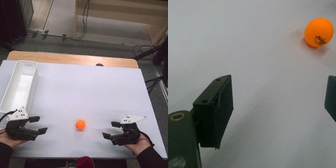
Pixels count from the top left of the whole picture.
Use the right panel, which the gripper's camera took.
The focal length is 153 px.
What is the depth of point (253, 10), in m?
0.250
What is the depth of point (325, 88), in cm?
19.1
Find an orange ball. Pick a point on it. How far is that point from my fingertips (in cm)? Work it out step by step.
Where the fingertips would meet: pixel (277, 86), depth ≈ 11.2 cm
Orange ball: pixel (318, 32), depth ≈ 20.3 cm
Ahead = object depth - fingertip depth = 20.3 - 11.2 = 9.1 cm
Right of the fingertips ≈ 6.4 cm
Down from the fingertips ≈ -7.1 cm
Total distance = √(ahead² + right² + down²) = √(9.1² + 6.4² + (-7.1)²) = 13.2 cm
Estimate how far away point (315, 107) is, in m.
0.172
